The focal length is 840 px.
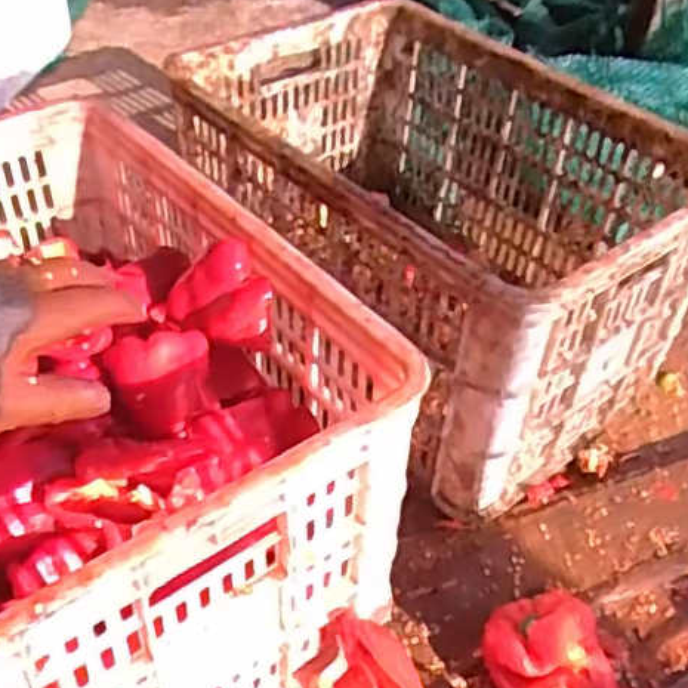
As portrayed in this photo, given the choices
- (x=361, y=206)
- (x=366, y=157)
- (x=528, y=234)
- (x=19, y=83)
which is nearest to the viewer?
(x=361, y=206)

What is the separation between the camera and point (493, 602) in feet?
2.48

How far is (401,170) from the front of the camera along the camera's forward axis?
1.15 meters

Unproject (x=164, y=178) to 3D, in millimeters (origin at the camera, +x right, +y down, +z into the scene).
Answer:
(-158, -146, 737)

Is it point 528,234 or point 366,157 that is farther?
point 366,157

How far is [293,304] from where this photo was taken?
25.20 inches

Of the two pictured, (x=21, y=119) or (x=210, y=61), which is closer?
(x=21, y=119)

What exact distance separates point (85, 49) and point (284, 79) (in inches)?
25.82

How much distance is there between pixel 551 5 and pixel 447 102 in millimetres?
622

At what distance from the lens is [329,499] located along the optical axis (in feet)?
1.83

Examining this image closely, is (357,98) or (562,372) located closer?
(562,372)

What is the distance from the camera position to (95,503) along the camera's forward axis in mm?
599

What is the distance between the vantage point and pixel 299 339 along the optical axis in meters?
0.68

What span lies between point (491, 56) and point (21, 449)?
2.197ft

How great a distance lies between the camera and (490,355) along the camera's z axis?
2.264 ft

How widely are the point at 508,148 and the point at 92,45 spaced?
33.78 inches

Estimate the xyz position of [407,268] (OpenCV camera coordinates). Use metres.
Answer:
(0.054, -0.064, 0.710)

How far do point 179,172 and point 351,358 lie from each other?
0.24 m

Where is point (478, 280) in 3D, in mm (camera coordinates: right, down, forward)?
(104, -49, 644)

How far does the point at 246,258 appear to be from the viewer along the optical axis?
0.65 meters

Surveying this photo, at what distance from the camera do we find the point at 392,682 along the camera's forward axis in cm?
64.3

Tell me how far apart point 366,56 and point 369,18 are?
47 mm

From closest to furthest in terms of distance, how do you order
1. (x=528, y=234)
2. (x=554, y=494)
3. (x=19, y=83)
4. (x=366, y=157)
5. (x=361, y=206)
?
(x=361, y=206)
(x=554, y=494)
(x=528, y=234)
(x=366, y=157)
(x=19, y=83)
